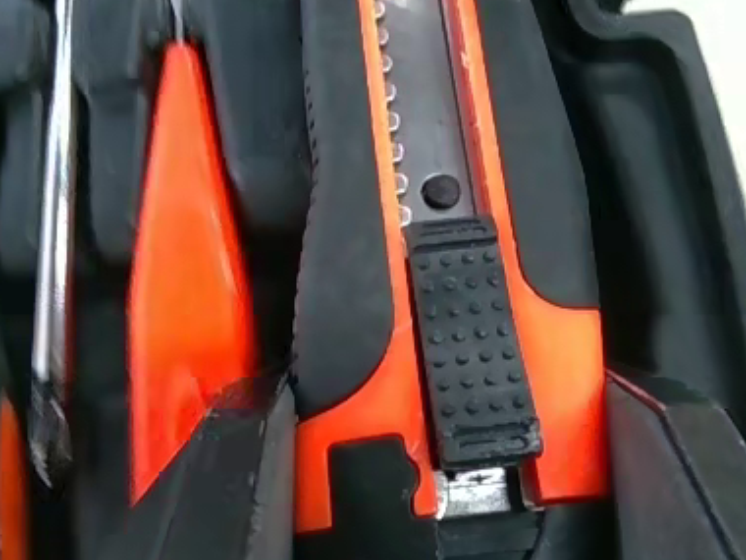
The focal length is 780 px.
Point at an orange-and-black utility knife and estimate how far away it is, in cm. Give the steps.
Pixel: (426, 270)
Endpoints: (300, 295), (596, 291)
Apparent span = sqrt((596 - 300)^2 + (295 - 291)^2) = 296 px
Real span ≈ 3.4 cm
Depth = focal length * real span / apparent span = 780 * 3.4 / 296 = 9.0 cm
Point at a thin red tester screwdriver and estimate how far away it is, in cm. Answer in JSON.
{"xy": [185, 289], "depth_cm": 10.3}
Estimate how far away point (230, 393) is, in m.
0.08
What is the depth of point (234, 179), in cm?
11.1
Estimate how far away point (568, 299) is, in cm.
8.7
